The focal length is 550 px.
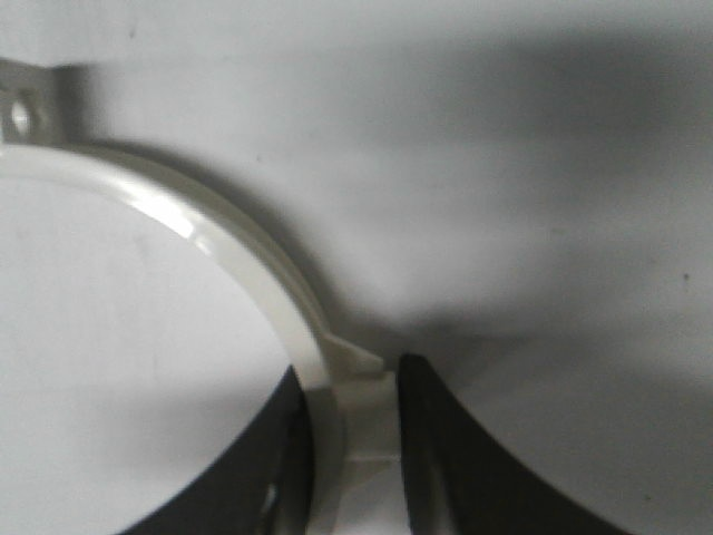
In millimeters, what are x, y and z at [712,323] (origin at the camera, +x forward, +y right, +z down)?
(126, 82, 16)

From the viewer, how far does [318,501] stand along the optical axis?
6.7 cm

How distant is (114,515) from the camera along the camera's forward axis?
13.9 cm

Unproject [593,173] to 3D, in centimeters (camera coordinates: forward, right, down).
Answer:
(12.0, 5.2, -1.8)

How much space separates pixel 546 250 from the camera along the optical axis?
123 millimetres

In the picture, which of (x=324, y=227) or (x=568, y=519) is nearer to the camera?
(x=568, y=519)

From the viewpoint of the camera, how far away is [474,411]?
13.1 centimetres

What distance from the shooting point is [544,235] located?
4.84 inches

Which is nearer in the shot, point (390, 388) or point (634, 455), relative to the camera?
point (390, 388)

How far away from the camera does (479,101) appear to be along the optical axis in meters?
0.118

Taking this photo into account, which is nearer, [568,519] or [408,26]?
[568,519]

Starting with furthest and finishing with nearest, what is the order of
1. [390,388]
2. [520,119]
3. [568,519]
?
[520,119]
[390,388]
[568,519]

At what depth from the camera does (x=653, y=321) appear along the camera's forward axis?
126 mm

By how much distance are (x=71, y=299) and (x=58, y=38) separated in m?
0.057

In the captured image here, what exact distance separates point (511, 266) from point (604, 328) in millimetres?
26

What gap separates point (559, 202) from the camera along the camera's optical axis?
0.399 feet

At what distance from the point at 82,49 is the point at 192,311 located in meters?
0.061

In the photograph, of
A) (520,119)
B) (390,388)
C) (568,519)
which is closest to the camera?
(568,519)

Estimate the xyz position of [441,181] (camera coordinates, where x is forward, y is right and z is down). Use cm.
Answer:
(12.1, 2.0, -1.6)

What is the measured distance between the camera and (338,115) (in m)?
0.119

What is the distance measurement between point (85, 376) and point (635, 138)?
0.447ft
